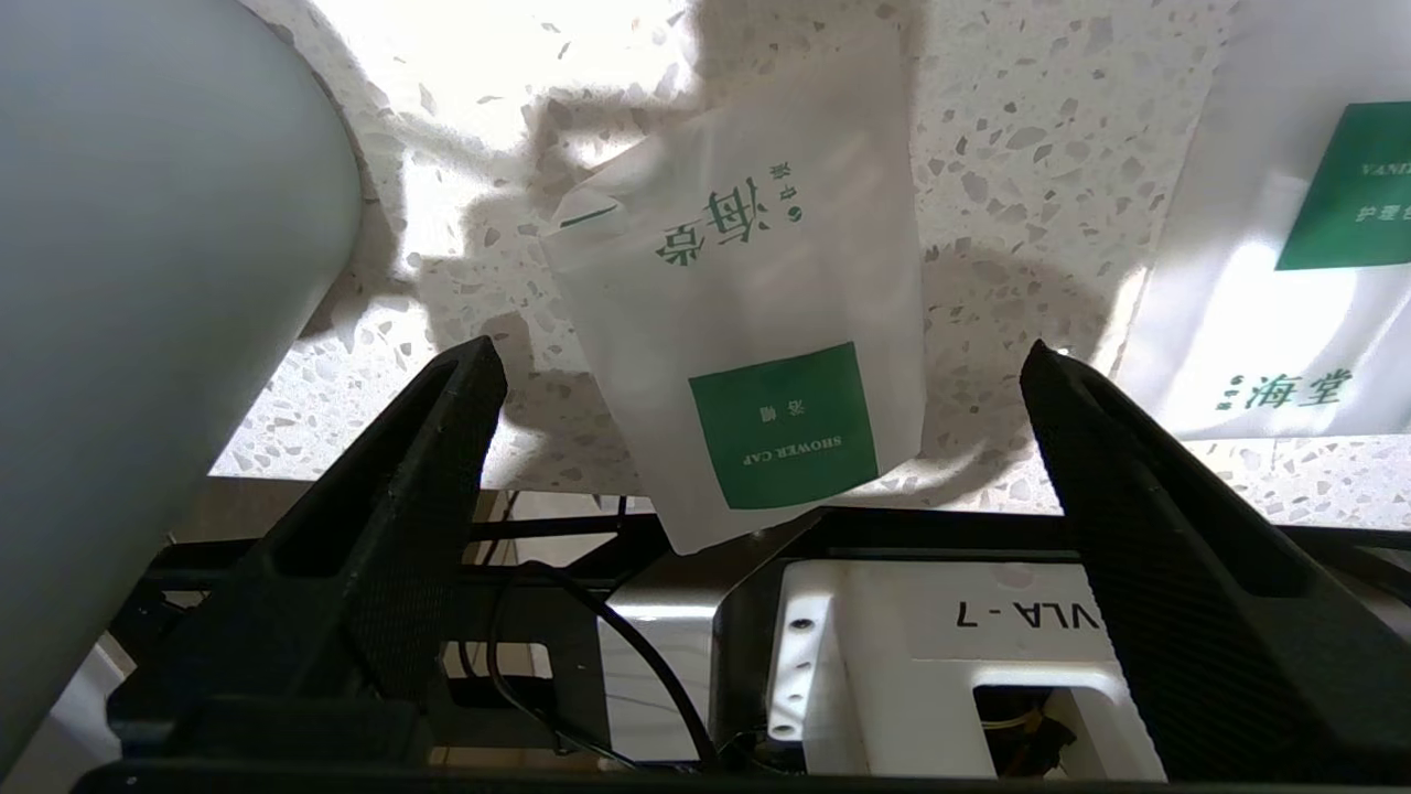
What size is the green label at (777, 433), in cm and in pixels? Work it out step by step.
Actual size ~ 2.9 cm
Edges: (708, 449), (867, 413)
Size in the image = sqrt((867 - 708)**2 + (449 - 413)**2) = 163 px
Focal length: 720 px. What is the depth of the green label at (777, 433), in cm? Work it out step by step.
Depth = focal length * actual size / size in the image = 720 * 2.9 / 163 = 12.8 cm
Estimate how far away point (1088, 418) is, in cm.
11.6
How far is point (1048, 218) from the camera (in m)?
0.129
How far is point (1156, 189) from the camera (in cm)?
12.5
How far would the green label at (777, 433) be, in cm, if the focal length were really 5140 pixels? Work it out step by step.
Depth = focal length * actual size / size in the image = 5140 * 2.9 / 163 = 91.4 cm
